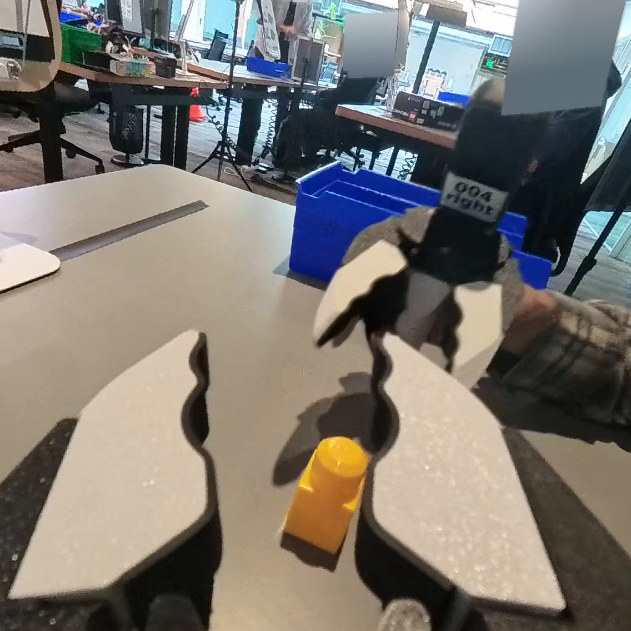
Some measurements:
Q: Estimate the camera's range to the surface at [524, 343]. (Unit: inches)
A: Approximately 15.2 inches
Q: How far does the camera sit from the surface at [114, 361] in inches?
A: Approximately 12.8 inches
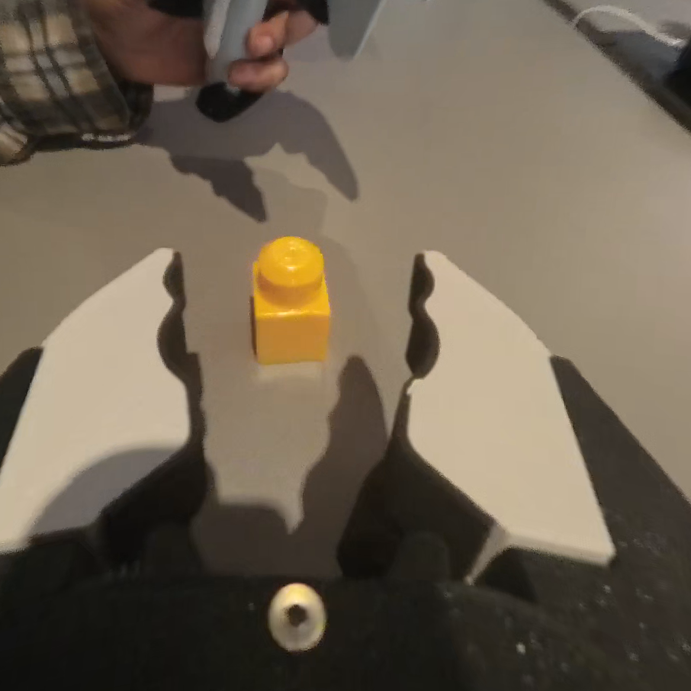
Q: Estimate the camera's range to the surface at [321, 412]. (Unit: inches)
A: Approximately 8.5 inches
Q: How far does the camera sit from the surface at [314, 459] in inches?
A: Approximately 8.0 inches
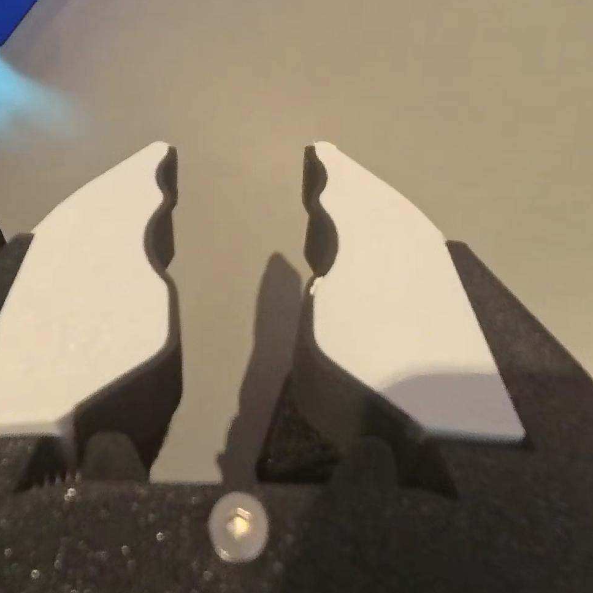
Q: Estimate the camera's range to the surface at [461, 229]. (Unit: inches)
A: Approximately 7.4 inches
Q: How far does the camera sit from the surface at [126, 152] in inches?
A: Approximately 12.1 inches
